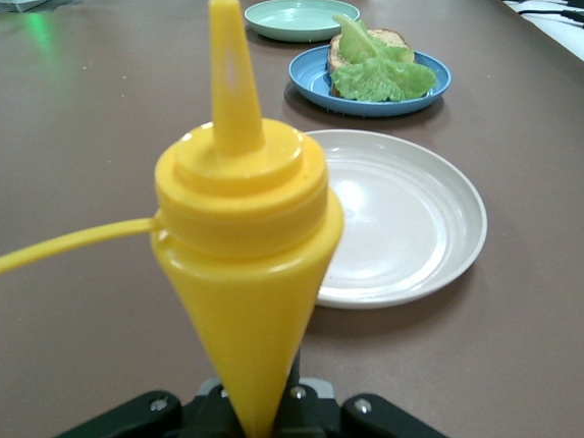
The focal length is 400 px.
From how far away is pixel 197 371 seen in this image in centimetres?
22.4

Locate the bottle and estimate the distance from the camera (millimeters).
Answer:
(243, 239), 76 millimeters

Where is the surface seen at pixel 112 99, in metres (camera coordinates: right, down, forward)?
(-0.219, -0.146, 0.484)

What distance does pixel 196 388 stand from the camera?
8.54 inches

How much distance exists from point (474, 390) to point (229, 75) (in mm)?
217

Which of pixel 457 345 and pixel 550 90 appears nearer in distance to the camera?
pixel 457 345

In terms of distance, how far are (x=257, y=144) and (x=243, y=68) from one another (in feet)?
0.05

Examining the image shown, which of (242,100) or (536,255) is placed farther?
(536,255)

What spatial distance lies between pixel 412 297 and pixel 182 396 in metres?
0.14

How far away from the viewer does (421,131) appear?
0.42m

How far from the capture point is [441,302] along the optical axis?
0.845ft

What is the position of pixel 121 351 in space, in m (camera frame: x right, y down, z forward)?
(-0.101, 0.079, 0.234)

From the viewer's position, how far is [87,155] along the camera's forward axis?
39.1cm

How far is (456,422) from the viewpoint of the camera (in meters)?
0.20

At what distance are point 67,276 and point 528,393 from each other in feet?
0.98

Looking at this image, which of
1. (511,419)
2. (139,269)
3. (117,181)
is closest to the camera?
(511,419)

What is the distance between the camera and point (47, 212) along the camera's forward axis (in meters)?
0.33

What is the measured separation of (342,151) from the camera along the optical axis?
367 mm
